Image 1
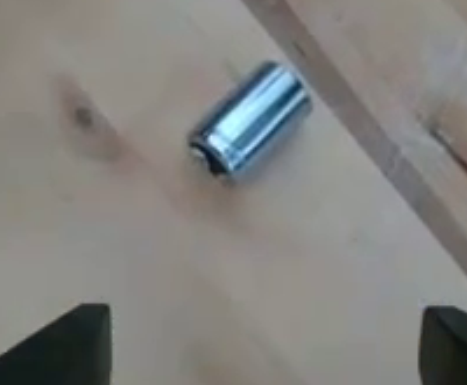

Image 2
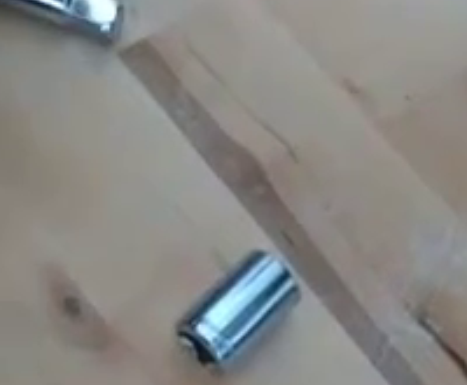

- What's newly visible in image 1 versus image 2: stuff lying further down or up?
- down
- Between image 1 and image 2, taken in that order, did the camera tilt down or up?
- up
